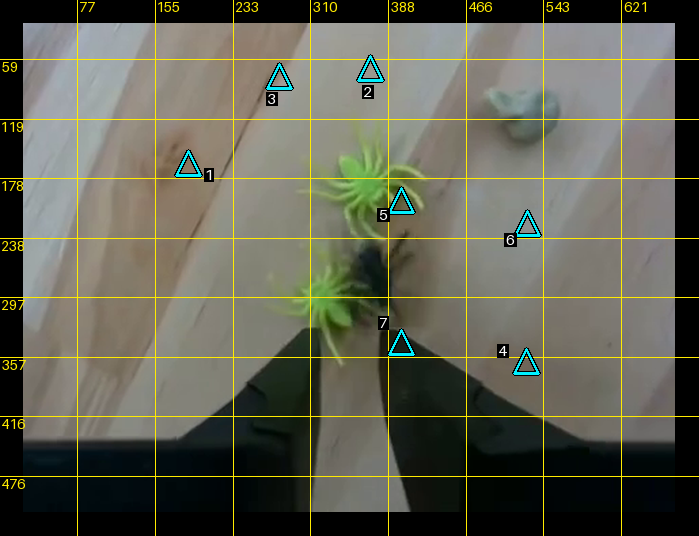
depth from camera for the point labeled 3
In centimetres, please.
Approx. 12.5 cm
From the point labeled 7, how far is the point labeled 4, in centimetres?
Approx. 5.0 cm
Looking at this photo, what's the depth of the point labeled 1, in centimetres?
Approx. 12.8 cm
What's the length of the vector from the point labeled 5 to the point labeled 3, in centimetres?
Approx. 5.0 cm
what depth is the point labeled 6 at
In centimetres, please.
Approx. 12.5 cm
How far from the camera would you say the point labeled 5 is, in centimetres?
Approx. 12.6 cm
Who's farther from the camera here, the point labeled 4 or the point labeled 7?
The point labeled 4
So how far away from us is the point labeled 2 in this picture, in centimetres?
Approx. 12.4 cm
